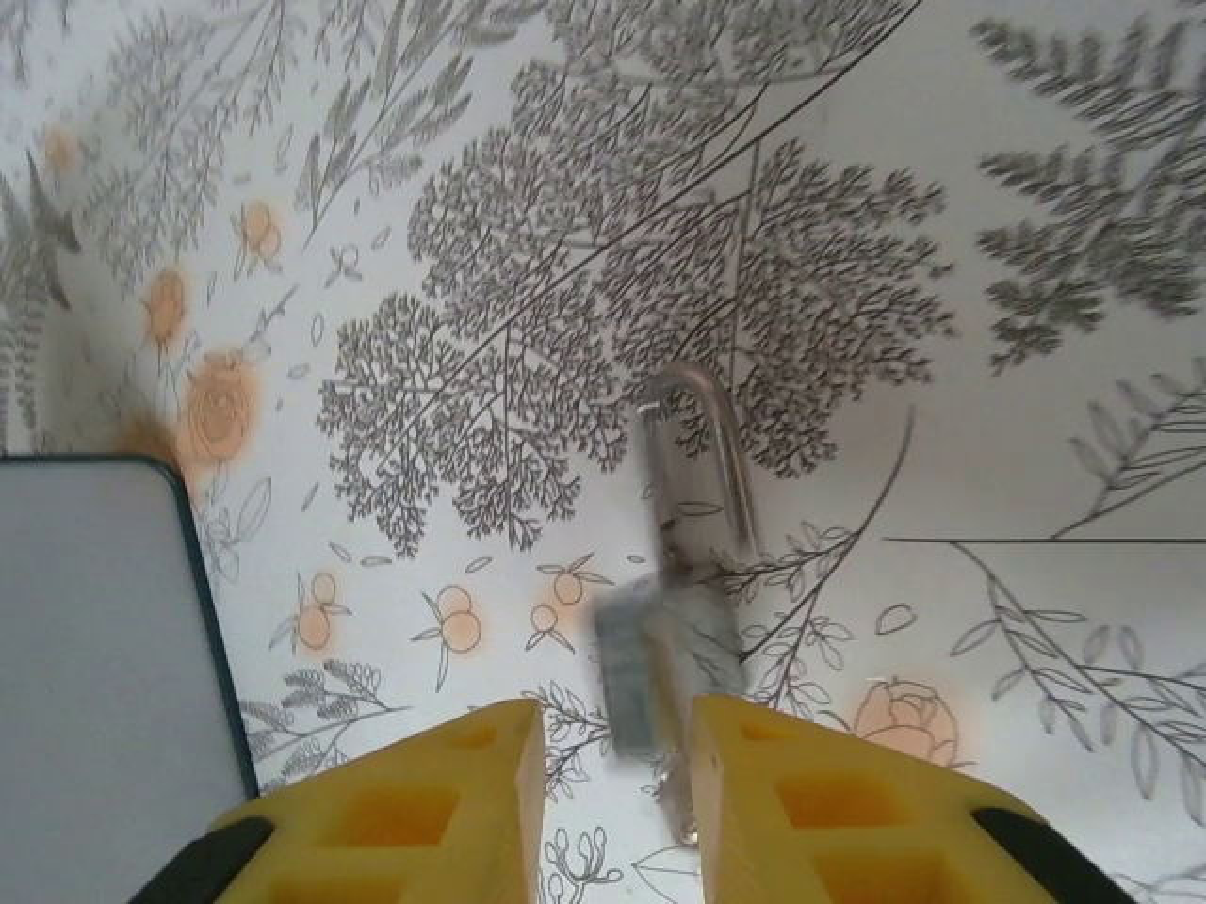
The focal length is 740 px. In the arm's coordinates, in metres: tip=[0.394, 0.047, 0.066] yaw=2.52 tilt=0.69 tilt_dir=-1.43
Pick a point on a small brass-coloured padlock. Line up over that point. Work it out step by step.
Small brass-coloured padlock: at (668, 635)
Spot straight below the gripper: (743, 653)
Gap right in the picture ≈ -0.014 m
Gap up in the picture ≈ 0.002 m
Picture right, in the arm's axes = (cos(yaw), sin(yaw)) = (cos(2.52), sin(2.52)) = (-0.813, 0.582)
Picture up, in the arm's axes = (-sin(yaw), cos(yaw)) = (-0.582, -0.813)
Move = gap right × picture right + gap up × picture up = -0.014 × (-0.813, 0.582) + 0.002 × (-0.582, -0.813) = (0.010, -0.010) m
Goal = tip + move = (0.394, 0.047) + (0.010, -0.010) = (0.404, 0.037) m
Length of the move = √(0.010² + (-0.010)²) = 0.014 m
Lined up to begin with (within 0.02 m)? 0.014 < 0.02, so yes
